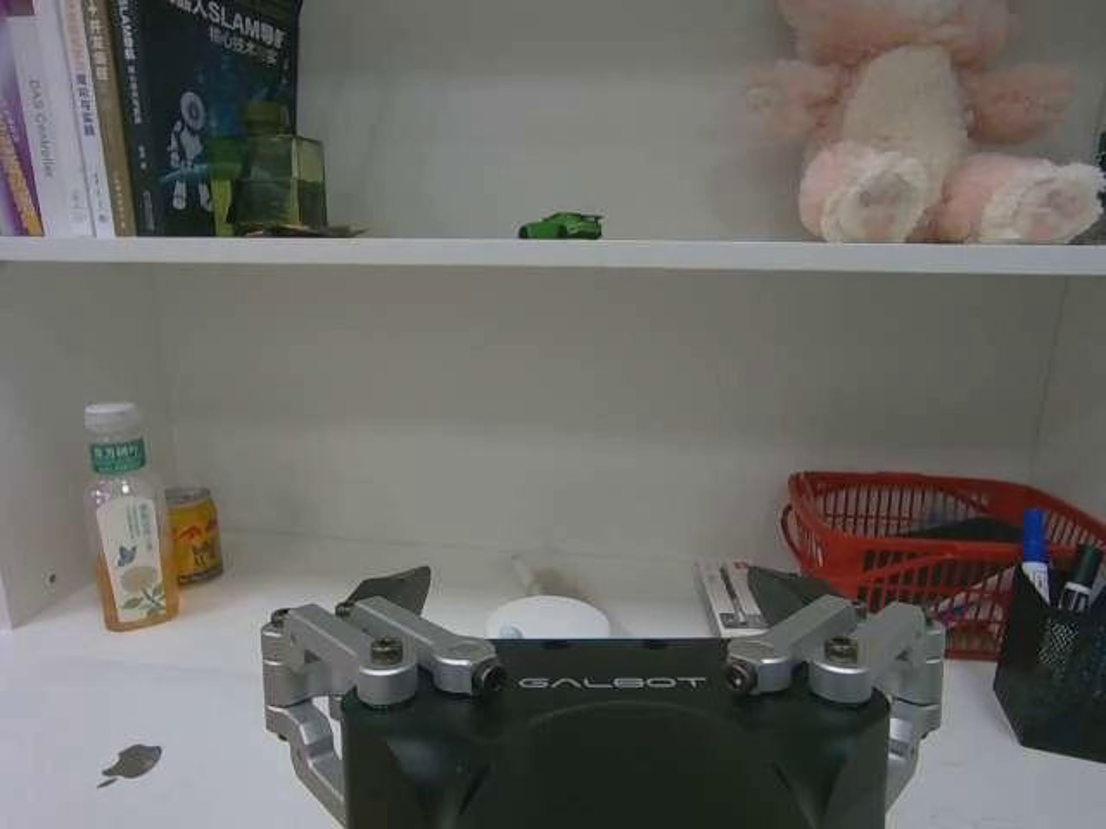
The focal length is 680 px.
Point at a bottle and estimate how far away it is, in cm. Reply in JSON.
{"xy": [127, 537], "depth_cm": 59.2}
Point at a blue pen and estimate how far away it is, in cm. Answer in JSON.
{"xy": [1036, 537], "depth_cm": 51.0}
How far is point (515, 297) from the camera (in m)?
0.716
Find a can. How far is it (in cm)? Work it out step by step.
Location: (192, 534)
Opposite edges: (190, 488), (200, 581)
Apparent span = √((200 − 190)² + (581 − 488)²) = 94 px
True span ≈ 9.6 cm
Depth = focal length × true span / apparent span = 680 × 9.6 / 94 = 69.4 cm
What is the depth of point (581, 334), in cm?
71.7
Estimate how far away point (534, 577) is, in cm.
68.8
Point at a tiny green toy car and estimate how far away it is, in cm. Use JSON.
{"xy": [562, 227], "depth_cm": 56.3}
